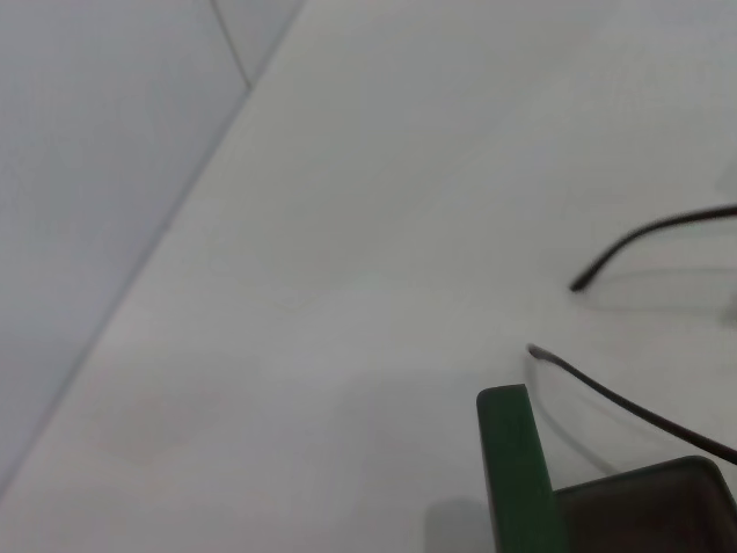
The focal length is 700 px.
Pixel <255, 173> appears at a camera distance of 45.7 cm.
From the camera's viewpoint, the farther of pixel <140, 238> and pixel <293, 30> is pixel <293, 30>.
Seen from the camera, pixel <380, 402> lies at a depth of 32.5 cm.
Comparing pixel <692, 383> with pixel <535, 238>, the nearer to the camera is pixel <692, 383>.
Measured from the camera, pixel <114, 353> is 38.4 cm away.
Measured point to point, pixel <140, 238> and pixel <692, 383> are 29.9 cm apart.
